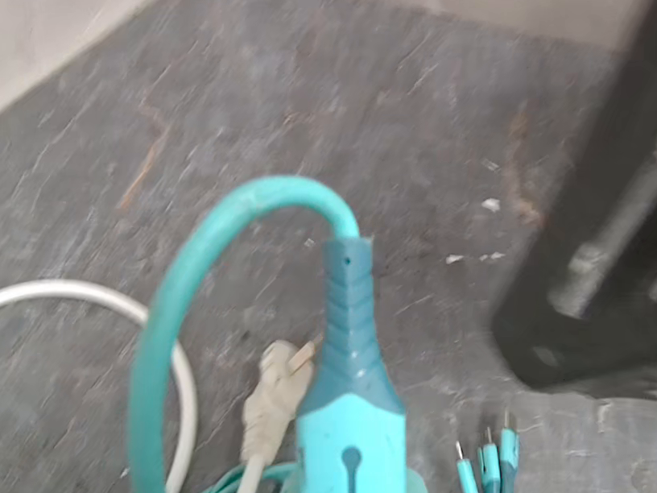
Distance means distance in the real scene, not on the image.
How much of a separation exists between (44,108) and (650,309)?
0.475 metres

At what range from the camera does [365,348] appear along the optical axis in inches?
2.72

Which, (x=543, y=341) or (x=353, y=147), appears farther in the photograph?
(x=353, y=147)

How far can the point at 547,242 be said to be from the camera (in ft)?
0.300

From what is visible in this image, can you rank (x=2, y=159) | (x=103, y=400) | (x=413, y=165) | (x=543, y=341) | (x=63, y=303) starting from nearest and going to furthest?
(x=543, y=341) < (x=103, y=400) < (x=63, y=303) < (x=413, y=165) < (x=2, y=159)

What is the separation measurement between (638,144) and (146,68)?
1.490 feet

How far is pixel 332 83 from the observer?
1.404ft

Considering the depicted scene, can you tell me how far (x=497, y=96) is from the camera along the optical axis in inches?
15.52

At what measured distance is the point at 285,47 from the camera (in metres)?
0.467

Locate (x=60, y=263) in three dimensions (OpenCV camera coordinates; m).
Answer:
(-0.163, 0.011, 0.340)

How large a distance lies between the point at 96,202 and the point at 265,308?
0.151 m

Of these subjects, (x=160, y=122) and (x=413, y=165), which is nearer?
(x=413, y=165)

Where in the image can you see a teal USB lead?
[349,473]

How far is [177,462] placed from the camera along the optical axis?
24.4cm

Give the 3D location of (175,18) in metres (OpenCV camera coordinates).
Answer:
(-0.138, -0.194, 0.520)

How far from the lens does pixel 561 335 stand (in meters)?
0.087

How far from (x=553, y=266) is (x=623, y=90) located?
0.028 metres

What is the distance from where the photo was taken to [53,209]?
14.63 inches
